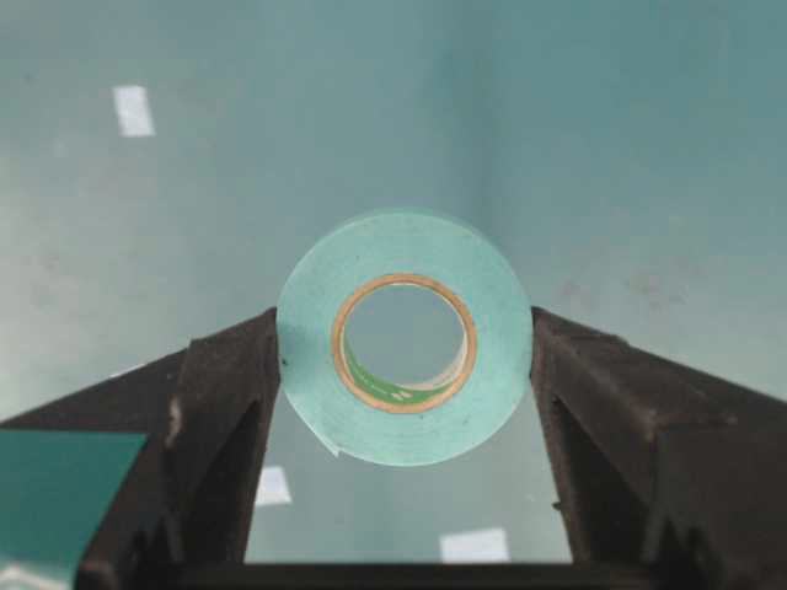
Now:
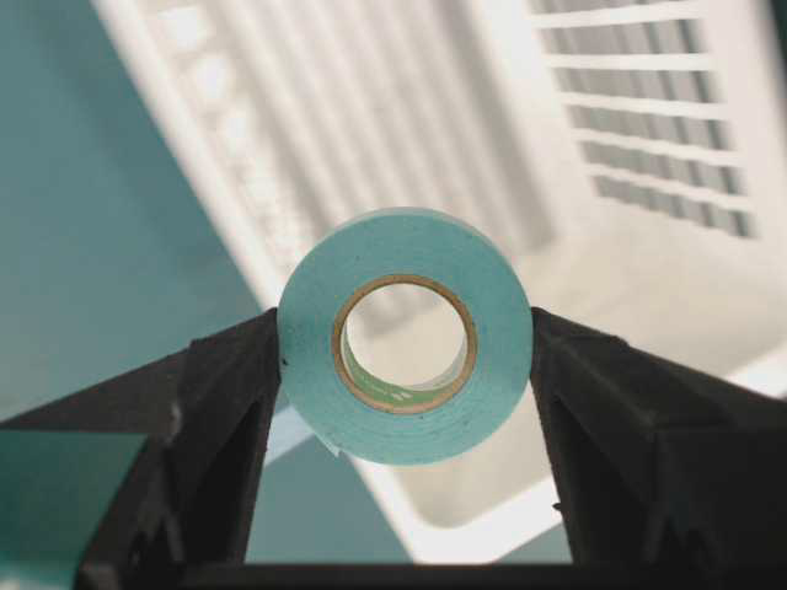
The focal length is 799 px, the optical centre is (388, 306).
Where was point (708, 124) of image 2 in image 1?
out of view
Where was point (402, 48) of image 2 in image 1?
out of view
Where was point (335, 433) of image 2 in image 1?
moved
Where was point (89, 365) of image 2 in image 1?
[720, 294]
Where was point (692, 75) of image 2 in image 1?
out of view
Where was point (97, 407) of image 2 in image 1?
on the gripper
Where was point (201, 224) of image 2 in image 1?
out of view
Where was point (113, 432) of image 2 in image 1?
on the gripper
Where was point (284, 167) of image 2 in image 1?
out of view
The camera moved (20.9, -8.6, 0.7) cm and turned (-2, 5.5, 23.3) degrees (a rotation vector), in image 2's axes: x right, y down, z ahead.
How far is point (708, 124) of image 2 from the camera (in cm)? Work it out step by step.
Same point in image 1: out of view, so can't triangulate
Depth ≈ 24.2 cm
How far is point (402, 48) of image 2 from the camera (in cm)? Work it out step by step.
Same point in image 1: out of view, so can't triangulate
Depth ≈ 31.0 cm
